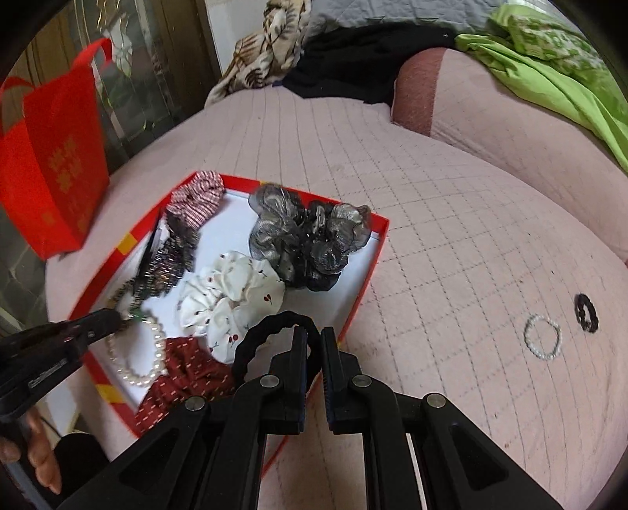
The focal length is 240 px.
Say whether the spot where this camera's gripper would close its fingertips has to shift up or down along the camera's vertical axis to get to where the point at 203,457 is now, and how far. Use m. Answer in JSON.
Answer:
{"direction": "down", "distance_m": 0.020}

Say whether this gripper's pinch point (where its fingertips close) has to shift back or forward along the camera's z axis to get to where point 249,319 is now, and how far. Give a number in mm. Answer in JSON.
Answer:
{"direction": "forward", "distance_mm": 26}

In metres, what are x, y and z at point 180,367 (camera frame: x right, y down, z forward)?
(-0.088, 0.066, 0.137)

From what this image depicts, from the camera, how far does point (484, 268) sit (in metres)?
0.204

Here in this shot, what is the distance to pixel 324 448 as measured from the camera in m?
0.133

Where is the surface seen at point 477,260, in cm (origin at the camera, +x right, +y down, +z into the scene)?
(17.6, -1.1, 21.0)

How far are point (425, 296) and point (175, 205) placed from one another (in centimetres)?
27.8

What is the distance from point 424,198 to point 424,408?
26.6 cm

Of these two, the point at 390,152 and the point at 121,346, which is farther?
the point at 390,152

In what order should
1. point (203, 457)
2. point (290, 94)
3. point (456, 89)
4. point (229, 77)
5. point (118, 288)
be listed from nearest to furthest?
1. point (203, 457)
2. point (118, 288)
3. point (456, 89)
4. point (290, 94)
5. point (229, 77)

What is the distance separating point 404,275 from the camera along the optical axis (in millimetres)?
209

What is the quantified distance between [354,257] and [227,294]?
0.375ft

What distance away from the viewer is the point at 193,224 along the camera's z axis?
0.235 meters

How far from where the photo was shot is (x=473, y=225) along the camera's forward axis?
23.7cm

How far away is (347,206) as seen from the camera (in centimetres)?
19.9

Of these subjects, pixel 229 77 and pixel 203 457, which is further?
pixel 229 77

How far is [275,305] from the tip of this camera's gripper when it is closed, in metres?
0.049

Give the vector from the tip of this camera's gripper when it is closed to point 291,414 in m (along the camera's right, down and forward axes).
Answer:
(-0.007, 0.011, -0.060)

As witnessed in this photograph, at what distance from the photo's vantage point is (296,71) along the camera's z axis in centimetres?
51.1

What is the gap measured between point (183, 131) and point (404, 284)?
625 millimetres

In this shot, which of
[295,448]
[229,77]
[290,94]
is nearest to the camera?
[295,448]

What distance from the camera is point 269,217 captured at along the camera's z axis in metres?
0.187

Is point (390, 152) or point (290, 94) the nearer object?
point (390, 152)

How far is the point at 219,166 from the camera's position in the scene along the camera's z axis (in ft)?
1.120

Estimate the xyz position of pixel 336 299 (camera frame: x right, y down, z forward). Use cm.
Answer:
(2.1, 2.4, 19.4)

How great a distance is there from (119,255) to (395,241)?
0.313 metres

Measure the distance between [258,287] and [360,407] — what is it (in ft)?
0.369
